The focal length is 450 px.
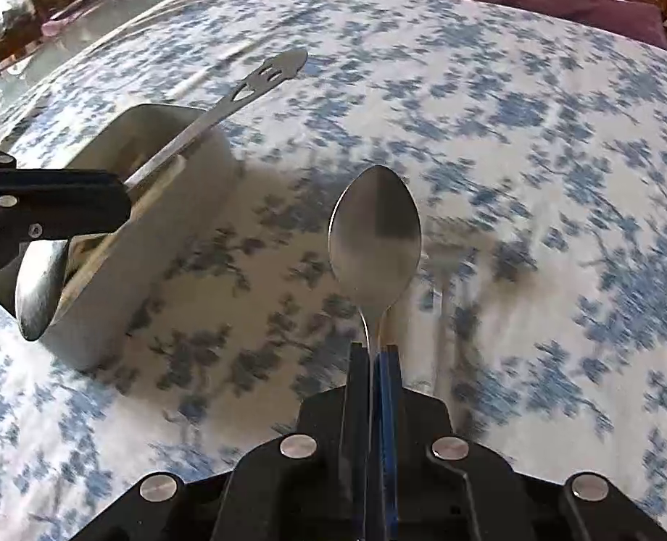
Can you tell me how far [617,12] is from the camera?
756 mm

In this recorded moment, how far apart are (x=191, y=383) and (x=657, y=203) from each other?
0.356 m

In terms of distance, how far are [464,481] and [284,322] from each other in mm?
199

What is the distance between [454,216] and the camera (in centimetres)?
29.7

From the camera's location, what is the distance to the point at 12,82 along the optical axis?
25.31 inches

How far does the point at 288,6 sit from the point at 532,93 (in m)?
0.409

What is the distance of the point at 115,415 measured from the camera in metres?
0.236

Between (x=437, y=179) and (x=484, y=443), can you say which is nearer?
(x=484, y=443)

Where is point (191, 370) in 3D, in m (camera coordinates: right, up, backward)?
(-0.084, -0.059, -0.251)

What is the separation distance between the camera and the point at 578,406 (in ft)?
0.673

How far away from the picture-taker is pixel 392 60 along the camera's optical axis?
0.441 metres

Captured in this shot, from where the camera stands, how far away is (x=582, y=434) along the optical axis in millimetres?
196

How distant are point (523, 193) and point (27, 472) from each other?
0.395 metres

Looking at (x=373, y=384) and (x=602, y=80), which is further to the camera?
(x=602, y=80)

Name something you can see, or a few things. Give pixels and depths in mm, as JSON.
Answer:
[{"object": "plain steel spoon", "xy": [375, 232], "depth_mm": 134}, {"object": "metal tray", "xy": [172, 225], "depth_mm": 287}]

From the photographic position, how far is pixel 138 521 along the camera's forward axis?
0.060m

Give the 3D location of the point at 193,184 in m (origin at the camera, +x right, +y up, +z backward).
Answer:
(-0.097, 0.058, -0.293)

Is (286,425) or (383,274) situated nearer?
(383,274)
